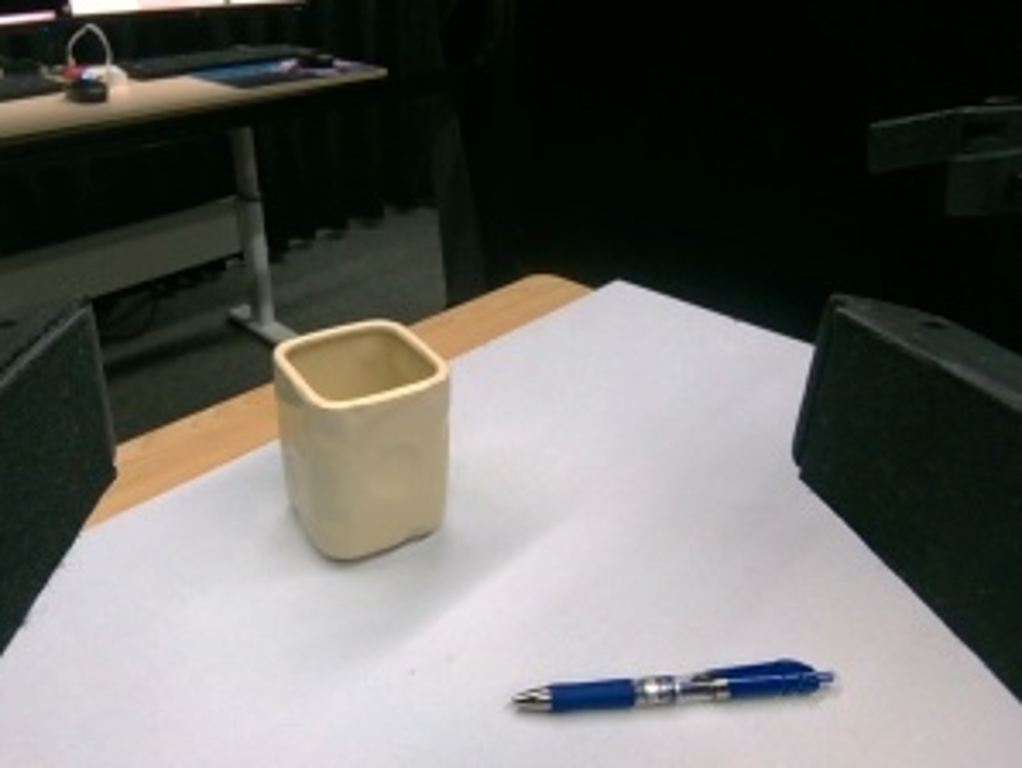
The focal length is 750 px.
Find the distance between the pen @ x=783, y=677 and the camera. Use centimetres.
~33.4 centimetres.

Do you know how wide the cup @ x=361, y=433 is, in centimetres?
~8.8 centimetres.

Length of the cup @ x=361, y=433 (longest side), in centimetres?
~13.2 centimetres.

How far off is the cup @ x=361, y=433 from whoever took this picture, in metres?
~0.371 metres.

